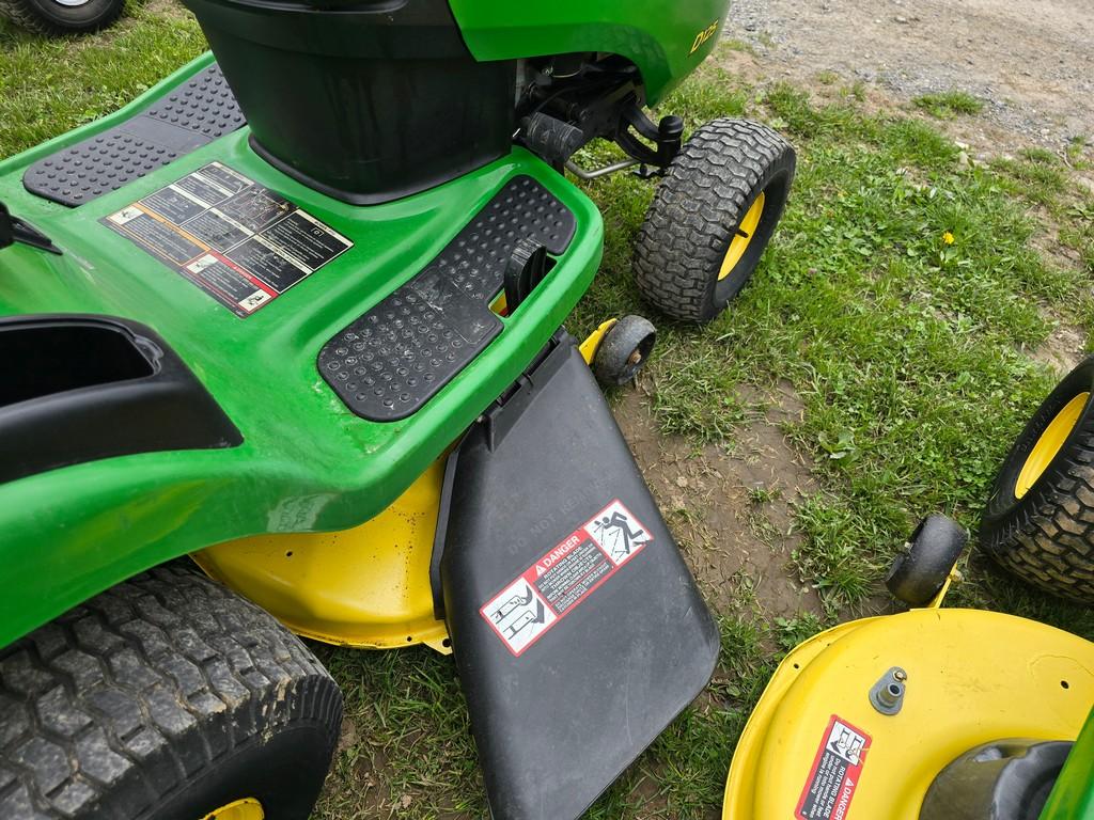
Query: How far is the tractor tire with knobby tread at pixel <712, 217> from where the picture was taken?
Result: About 1.63 metres.
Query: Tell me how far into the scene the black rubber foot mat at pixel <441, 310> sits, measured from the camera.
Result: Somewhere near 1.35 metres.
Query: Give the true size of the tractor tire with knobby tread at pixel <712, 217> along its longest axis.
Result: I'd guess 0.33 metres.
